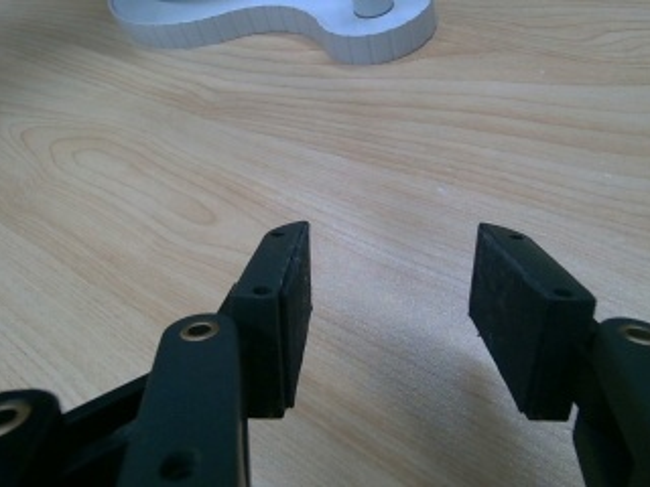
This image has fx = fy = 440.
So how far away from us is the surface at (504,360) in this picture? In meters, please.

It's 0.083 meters away.

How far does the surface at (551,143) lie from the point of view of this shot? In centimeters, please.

15.5 centimeters.

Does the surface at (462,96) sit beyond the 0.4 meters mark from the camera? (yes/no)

no

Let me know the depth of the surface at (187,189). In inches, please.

I'd estimate 7.5 inches.

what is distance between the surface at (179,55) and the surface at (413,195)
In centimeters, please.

They're about 18.3 centimeters apart.

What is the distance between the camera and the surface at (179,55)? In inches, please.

10.4 inches or so.

